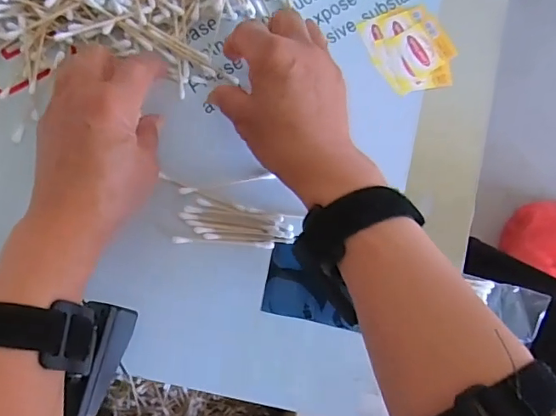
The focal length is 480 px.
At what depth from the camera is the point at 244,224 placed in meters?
0.36

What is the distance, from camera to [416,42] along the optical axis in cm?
39.7

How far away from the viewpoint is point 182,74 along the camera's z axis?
1.206 ft

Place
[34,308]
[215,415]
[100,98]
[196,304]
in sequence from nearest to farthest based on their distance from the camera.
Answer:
[34,308]
[100,98]
[196,304]
[215,415]

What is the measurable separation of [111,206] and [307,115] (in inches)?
4.99

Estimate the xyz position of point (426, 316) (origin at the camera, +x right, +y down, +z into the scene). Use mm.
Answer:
(74, 54, 242)

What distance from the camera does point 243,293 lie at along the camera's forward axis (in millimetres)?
375

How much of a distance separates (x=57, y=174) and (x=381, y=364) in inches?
8.25

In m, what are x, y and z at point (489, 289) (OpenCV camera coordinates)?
(0.160, 0.062, 0.369)

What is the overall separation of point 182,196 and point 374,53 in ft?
0.63

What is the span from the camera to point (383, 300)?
9.94 inches

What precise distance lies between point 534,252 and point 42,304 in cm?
72.6

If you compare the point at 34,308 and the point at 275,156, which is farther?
the point at 275,156

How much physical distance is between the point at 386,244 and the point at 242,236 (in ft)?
0.43

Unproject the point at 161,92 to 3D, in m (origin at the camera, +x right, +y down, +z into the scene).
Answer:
(-0.088, -0.087, 0.366)

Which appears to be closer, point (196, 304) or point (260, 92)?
point (260, 92)

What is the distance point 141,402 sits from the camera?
680 millimetres

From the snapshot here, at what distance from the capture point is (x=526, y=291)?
0.37 meters

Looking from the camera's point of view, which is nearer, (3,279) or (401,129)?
(3,279)

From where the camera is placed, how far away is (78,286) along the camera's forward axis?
0.27 m

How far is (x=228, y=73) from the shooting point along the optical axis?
0.38m

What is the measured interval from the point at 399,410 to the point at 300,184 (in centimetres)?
13.4

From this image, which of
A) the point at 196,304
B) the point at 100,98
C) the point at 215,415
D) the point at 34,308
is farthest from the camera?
the point at 215,415
